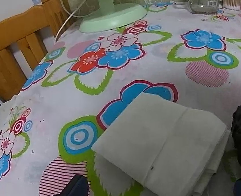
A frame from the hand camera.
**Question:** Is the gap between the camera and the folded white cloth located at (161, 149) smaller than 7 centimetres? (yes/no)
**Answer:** no

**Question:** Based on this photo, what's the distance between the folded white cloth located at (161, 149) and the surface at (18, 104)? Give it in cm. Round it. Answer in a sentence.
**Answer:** From the folded white cloth located at (161, 149) to the surface at (18, 104) it is 24 centimetres.

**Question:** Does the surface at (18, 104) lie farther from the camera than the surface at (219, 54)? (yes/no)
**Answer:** yes

